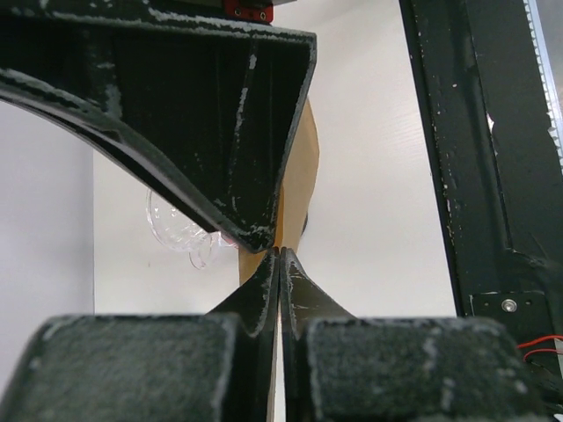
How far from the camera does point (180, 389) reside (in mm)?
30

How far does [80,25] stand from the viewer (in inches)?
2.71

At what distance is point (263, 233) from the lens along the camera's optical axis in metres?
0.132

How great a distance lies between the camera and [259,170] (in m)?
0.123

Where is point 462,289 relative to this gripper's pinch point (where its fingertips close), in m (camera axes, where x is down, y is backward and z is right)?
(0.073, -0.258, 0.214)

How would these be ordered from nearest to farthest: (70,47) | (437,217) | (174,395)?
(174,395), (70,47), (437,217)

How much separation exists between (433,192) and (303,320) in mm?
406

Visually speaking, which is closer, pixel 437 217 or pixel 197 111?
pixel 197 111

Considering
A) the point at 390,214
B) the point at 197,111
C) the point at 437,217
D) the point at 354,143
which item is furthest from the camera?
the point at 354,143

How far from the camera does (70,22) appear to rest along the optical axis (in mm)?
68

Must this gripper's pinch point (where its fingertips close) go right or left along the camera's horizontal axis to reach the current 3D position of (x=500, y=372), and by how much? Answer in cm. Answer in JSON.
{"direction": "right", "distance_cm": 2.1}

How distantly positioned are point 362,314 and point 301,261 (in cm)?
11.4

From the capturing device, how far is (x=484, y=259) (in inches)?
15.69

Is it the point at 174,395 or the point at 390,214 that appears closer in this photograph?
the point at 174,395

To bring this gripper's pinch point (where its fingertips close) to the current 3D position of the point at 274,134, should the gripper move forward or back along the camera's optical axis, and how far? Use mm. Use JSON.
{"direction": "back", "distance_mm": 28}

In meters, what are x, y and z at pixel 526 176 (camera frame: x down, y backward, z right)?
(-0.042, -0.385, 0.274)

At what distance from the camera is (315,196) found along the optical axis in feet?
1.671

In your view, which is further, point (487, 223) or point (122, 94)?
point (487, 223)

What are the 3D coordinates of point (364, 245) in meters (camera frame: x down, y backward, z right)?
(0.044, -0.468, 0.109)

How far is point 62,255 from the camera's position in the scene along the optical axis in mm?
716

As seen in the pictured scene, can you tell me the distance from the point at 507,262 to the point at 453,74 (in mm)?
241

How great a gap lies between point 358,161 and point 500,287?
0.232 metres

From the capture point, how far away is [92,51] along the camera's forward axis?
7.2 cm

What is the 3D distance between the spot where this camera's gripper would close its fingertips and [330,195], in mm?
359

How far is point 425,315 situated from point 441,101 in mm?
272

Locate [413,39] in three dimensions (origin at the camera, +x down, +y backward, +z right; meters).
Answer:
(-0.238, -0.464, 0.176)
